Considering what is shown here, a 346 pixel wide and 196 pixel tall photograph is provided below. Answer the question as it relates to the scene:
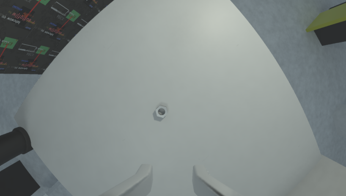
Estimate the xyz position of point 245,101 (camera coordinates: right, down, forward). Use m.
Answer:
(0.184, 0.008, 0.408)

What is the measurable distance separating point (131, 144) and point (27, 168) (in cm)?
199.6

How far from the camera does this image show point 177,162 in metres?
0.419

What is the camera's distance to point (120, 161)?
415 millimetres

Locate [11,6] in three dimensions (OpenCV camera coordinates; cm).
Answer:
(-45.9, -26.2, 28.4)

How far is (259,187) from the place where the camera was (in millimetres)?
435

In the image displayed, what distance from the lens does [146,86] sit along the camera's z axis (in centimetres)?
39.9

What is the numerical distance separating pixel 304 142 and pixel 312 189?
0.169m

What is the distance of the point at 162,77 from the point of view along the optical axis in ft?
1.304

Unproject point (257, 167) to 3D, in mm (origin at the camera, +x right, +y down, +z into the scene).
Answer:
(243, 199, 427)

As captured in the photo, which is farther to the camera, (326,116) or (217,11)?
(326,116)

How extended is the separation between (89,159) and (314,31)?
83.58 inches

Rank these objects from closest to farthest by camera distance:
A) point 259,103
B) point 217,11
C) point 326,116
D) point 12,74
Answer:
point 217,11 → point 259,103 → point 12,74 → point 326,116

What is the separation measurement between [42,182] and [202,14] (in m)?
2.199

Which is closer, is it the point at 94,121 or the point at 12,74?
the point at 94,121

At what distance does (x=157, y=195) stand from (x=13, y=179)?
188.4 centimetres

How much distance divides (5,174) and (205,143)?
2064 mm

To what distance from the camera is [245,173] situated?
42.8 centimetres

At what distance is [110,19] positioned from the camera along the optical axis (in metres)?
0.380

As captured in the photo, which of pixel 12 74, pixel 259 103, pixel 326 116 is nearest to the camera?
pixel 259 103

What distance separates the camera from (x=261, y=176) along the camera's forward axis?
1.414 feet

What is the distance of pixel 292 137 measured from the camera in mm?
422
